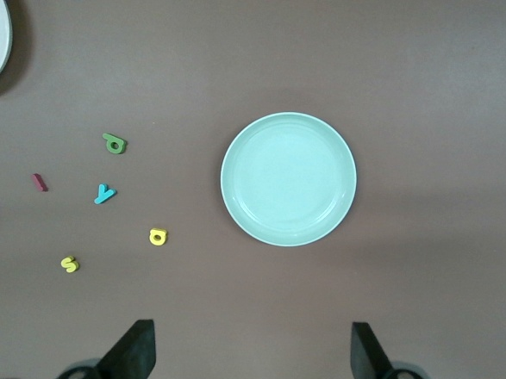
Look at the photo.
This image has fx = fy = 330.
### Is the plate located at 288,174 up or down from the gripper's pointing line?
up

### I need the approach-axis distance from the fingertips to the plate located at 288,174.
13.9 in

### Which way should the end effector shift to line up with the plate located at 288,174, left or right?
right

